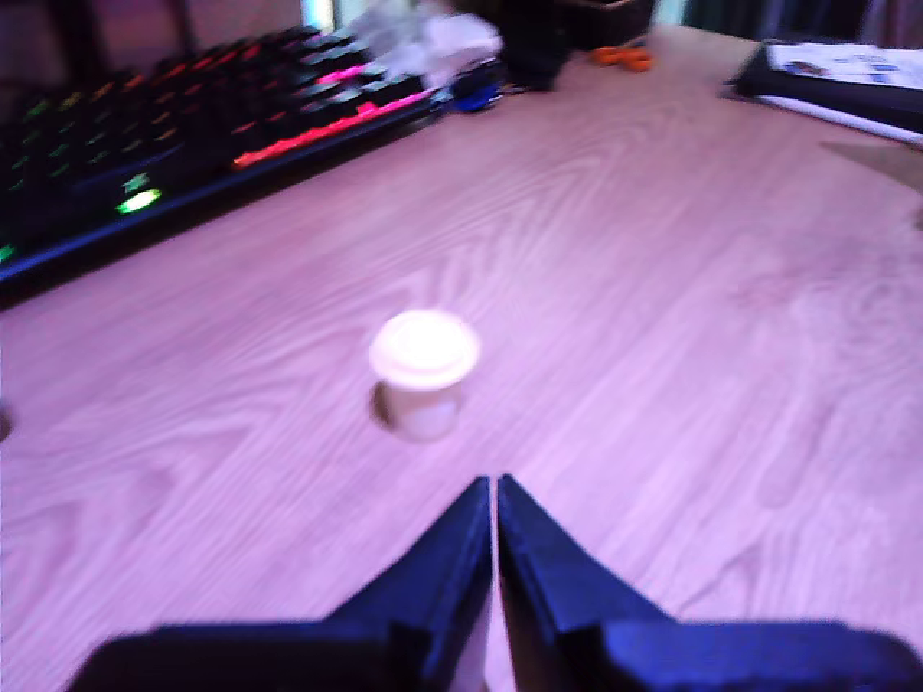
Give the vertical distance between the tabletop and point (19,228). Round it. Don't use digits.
Three centimetres.
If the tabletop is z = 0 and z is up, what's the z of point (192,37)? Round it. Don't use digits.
Three centimetres.
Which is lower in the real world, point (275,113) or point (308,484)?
Point (308,484).
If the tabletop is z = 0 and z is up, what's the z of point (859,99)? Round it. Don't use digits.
Two centimetres.
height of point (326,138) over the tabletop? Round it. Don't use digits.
Two centimetres.
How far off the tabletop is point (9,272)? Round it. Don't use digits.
Two centimetres.
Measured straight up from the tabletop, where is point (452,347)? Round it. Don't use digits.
Four centimetres.
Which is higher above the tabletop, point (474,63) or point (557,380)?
Point (474,63).
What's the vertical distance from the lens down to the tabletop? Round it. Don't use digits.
Nineteen centimetres.
